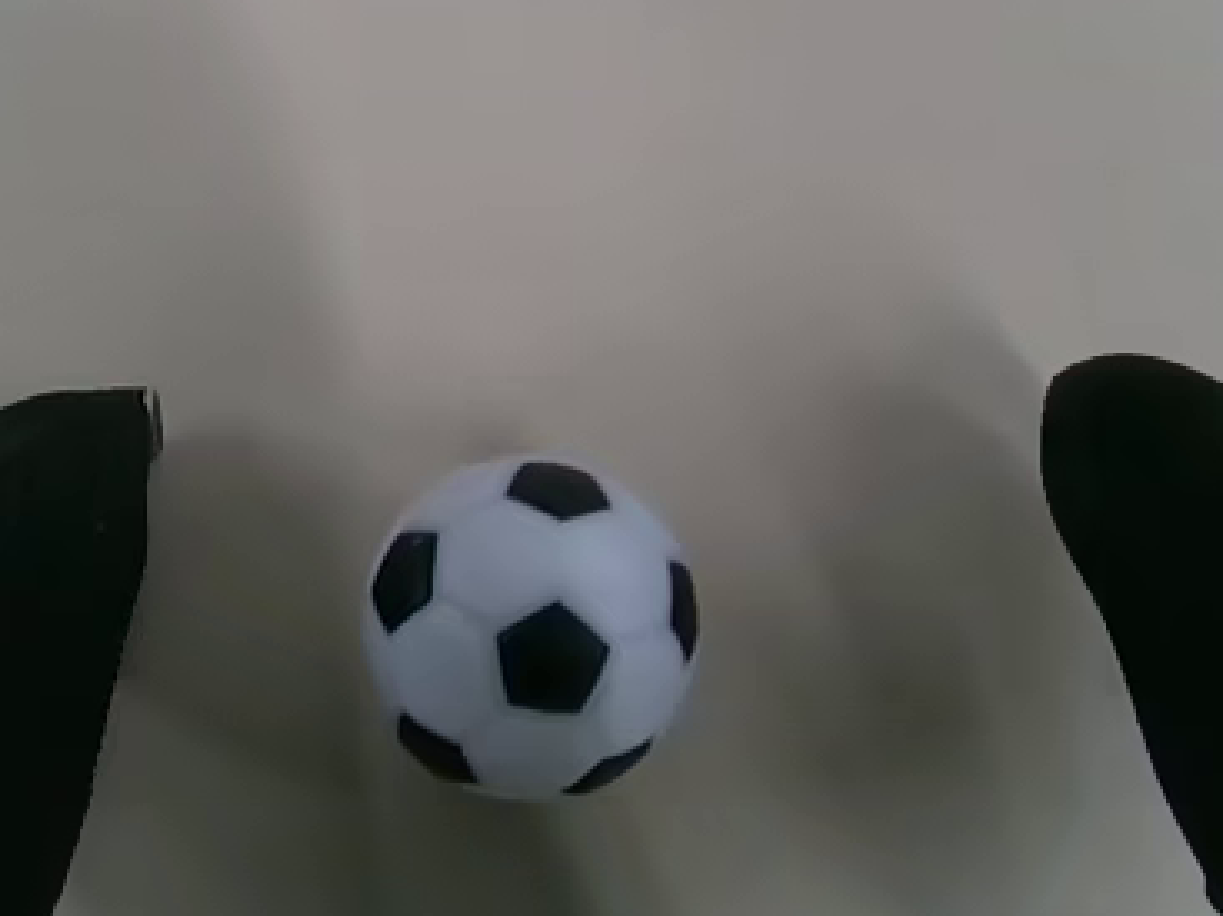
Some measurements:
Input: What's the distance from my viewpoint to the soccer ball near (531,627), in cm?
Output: 7.9
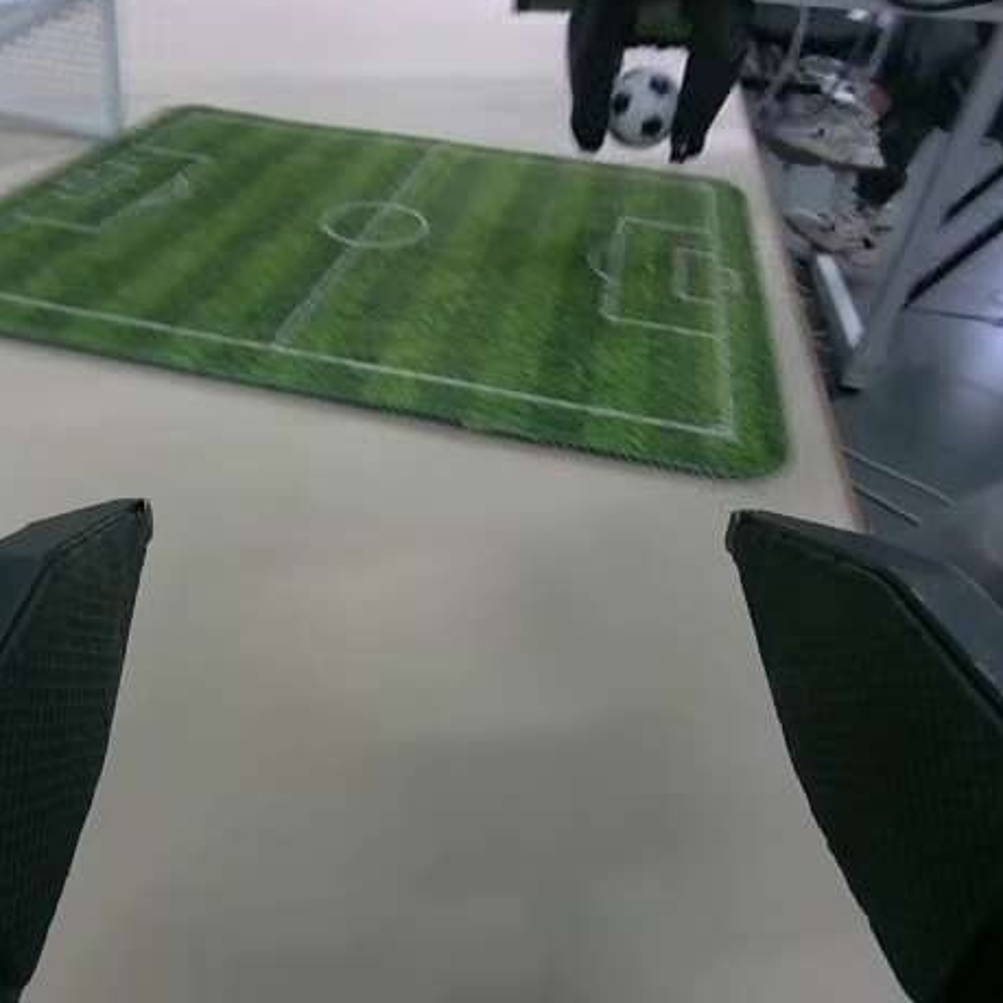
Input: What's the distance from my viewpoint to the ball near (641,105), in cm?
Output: 28.5
